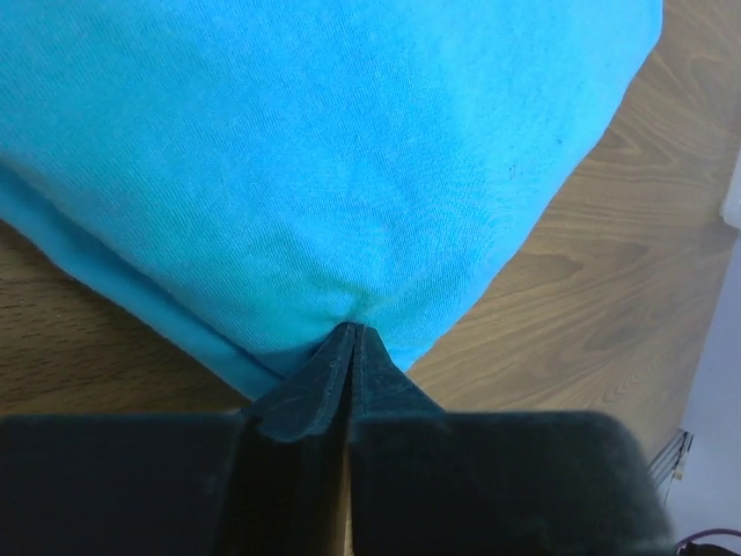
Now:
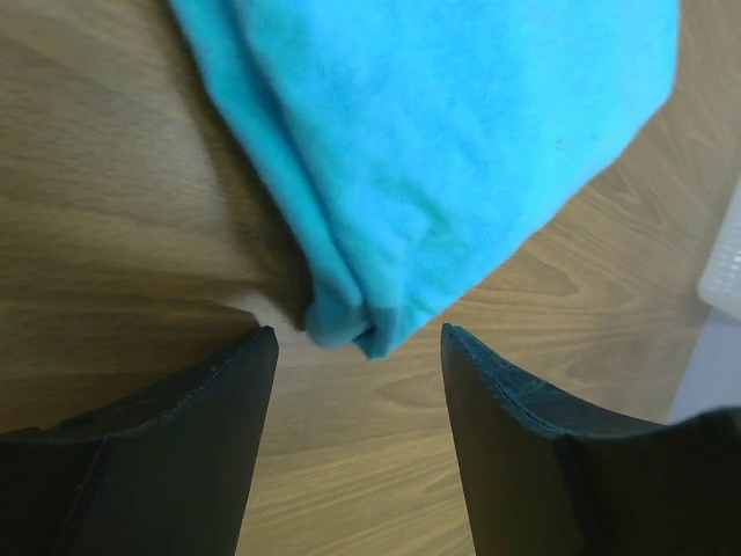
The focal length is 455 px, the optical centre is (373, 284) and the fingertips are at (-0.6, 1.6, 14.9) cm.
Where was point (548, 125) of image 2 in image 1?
[495, 154]
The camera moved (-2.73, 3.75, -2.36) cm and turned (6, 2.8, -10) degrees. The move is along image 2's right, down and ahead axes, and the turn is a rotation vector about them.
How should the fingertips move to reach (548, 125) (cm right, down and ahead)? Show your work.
In image 1: (495, 154)
Lens distortion: small
Without the rotation = (495, 154) rotated by (-6, -2.8, 10) degrees = (485, 226)
Parallax in y = 226 − 125 = 101 px
Pixels from centre = 226 − 284 = -58 px
Depth = (focal length × move down − pixels from centre × move ahead) / parallax = (455 × 3.75 − (-58) × (-2.36)) / 101 = (1706.25 − 136.88) / 101 = 1569.37 / 101 = 15.5 cm
Right of the camera = (x − centre x) × depth / focal length = (548 − 373) × 15.5 / 455 = 6.0 cm
Down from the camera = (y − centre y) × depth / focal length = (125 − 284) × 15.5 / 455 = -5.4 cm
Offset = (right, down, depth) − fingertips = (6.0, -5.4, 15.5) − (-0.6, 1.6, 14.9) = (6.6, -7.0, 0.6) cm
Between the fingers? no
